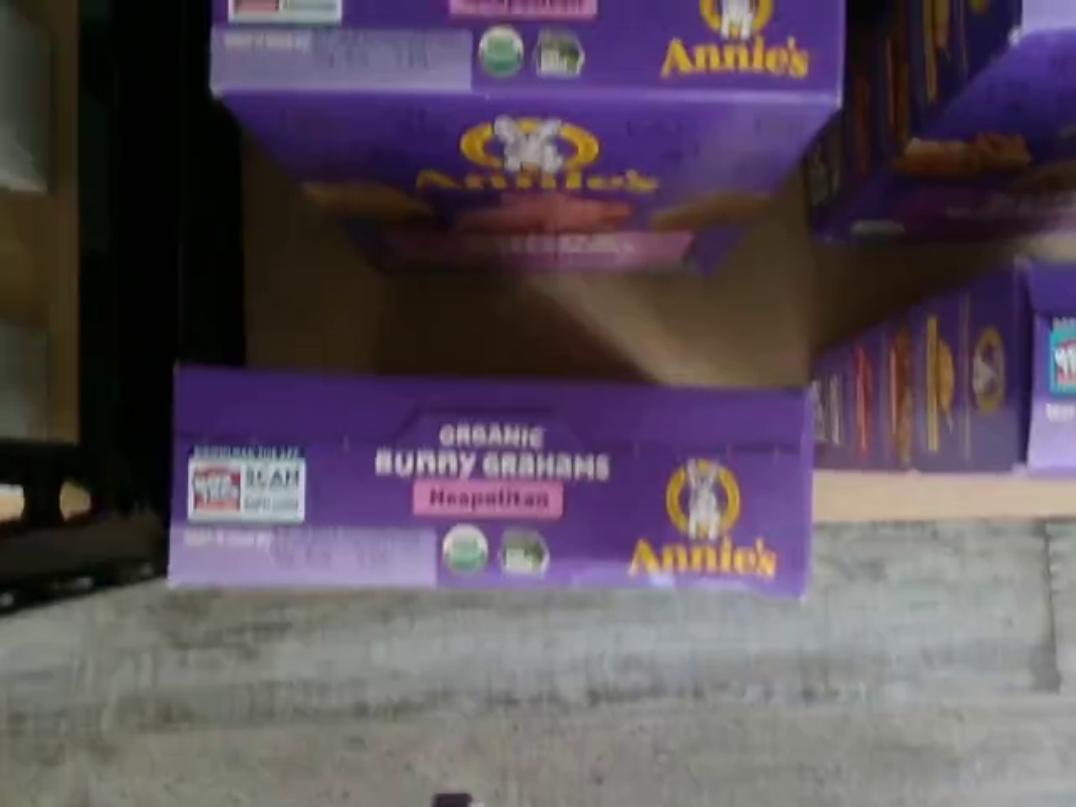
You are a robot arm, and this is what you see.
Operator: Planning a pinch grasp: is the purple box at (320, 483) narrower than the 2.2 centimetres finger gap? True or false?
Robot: false
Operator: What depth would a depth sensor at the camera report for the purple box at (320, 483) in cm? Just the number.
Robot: 21.5
